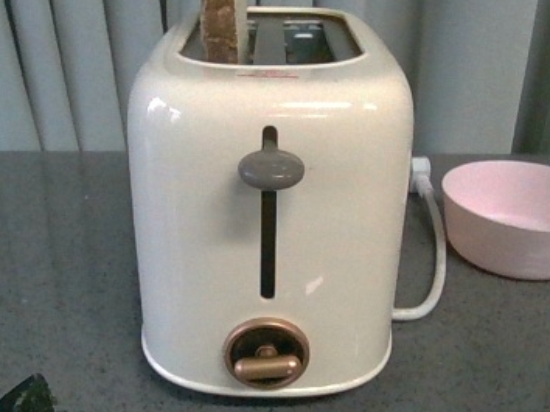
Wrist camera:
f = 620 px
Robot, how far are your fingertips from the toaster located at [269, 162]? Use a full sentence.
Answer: The toaster located at [269, 162] is located 13.3 centimetres from the end effector's fingertips.
